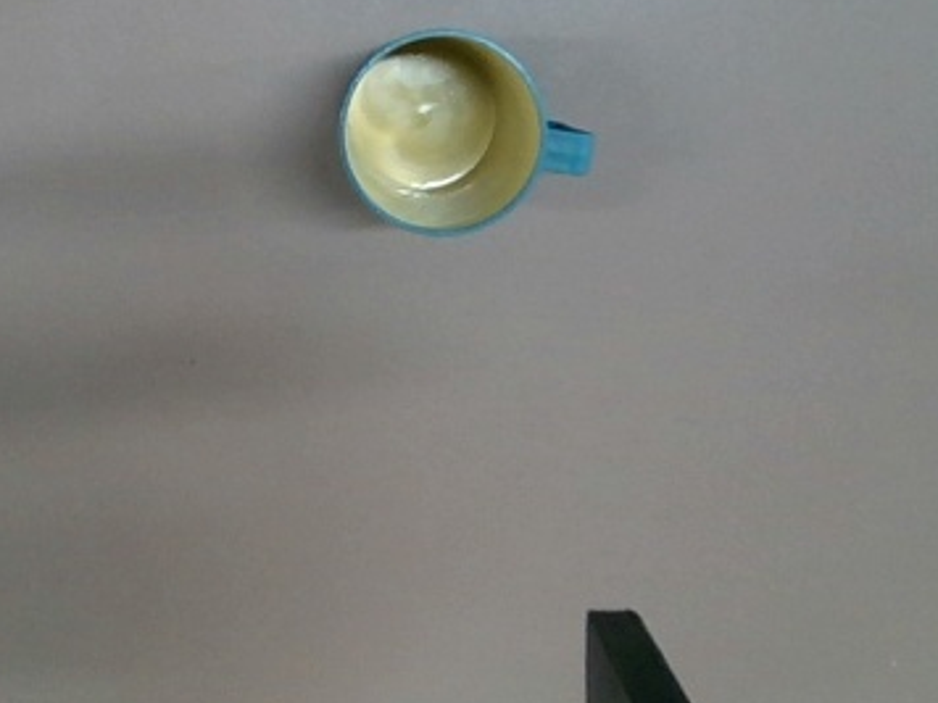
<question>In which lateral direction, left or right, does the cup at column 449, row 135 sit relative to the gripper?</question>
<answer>right</answer>
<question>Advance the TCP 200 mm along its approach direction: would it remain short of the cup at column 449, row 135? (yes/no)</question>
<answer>yes</answer>
